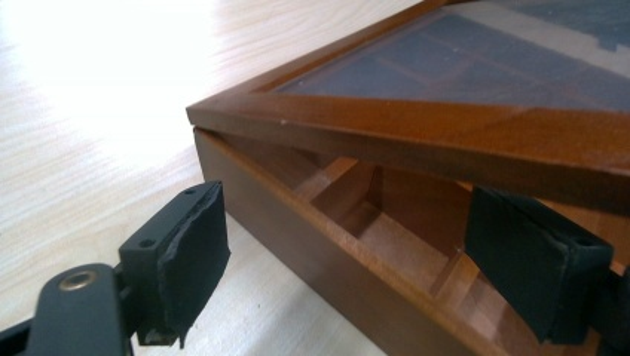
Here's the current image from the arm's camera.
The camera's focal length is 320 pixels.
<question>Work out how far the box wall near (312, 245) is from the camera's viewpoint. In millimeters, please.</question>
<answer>About 132 mm from the camera.</answer>
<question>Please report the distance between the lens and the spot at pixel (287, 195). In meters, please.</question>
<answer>Estimated at 0.131 m.</answer>
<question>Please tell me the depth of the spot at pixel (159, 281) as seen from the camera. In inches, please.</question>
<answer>2.5 in from the camera.</answer>
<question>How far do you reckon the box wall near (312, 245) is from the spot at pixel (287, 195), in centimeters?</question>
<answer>Roughly 2.3 cm.</answer>
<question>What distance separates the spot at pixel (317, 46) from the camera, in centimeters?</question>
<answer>Roughly 33.3 cm from the viewpoint.</answer>
